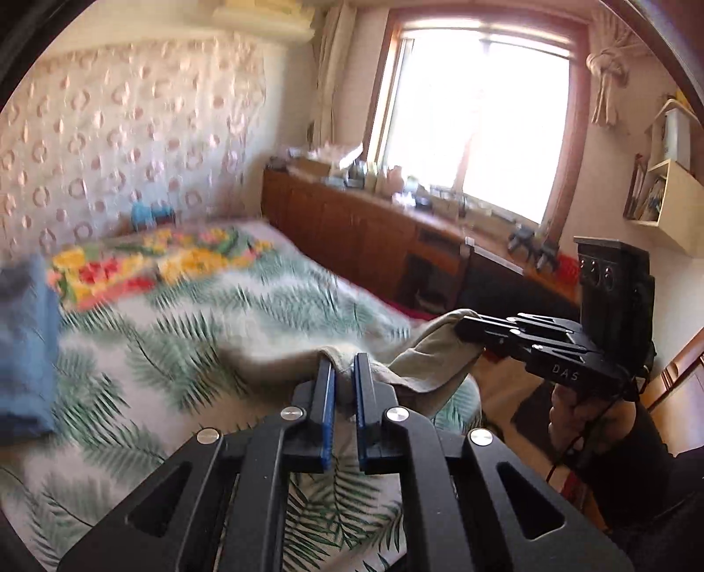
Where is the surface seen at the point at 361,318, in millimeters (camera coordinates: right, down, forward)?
(27, 36, 450)

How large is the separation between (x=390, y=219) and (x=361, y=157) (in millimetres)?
793

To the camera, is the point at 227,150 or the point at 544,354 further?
the point at 227,150

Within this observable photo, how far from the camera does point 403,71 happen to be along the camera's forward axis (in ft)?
4.88

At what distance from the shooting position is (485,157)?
1.38 metres

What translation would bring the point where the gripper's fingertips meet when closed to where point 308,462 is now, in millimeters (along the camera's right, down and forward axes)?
(-10, 11, -65)

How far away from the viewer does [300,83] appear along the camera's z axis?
180.5 centimetres

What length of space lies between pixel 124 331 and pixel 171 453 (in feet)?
0.70

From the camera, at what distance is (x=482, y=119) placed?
129.4cm

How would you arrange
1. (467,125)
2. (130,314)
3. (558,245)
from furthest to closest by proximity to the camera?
1. (467,125)
2. (558,245)
3. (130,314)

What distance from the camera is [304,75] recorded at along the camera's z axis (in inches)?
69.65

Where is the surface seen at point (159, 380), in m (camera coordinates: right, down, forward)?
(-0.220, 0.100, 0.258)

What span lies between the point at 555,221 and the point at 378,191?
1.18 metres

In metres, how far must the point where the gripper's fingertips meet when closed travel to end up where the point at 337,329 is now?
0.28

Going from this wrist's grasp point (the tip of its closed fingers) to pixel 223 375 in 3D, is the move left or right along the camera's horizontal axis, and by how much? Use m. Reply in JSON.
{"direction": "left", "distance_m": 0.146}

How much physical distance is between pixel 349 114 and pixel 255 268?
190.3 cm

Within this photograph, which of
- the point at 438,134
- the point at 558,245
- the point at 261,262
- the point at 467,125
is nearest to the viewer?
the point at 261,262

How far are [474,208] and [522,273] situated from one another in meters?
0.98

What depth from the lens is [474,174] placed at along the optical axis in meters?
1.47

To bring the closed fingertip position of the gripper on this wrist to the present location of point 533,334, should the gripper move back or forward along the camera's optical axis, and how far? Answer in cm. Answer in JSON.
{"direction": "forward", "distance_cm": 4.5}

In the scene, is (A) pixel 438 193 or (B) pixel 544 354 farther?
(A) pixel 438 193

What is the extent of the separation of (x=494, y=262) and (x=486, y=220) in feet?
2.95

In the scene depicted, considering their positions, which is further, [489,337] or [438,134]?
[438,134]

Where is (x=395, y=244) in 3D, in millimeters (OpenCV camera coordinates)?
(281, -288, 1485)

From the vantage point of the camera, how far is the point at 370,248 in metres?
1.60

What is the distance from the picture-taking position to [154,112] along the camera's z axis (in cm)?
117.7

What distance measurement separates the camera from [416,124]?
1.62 metres
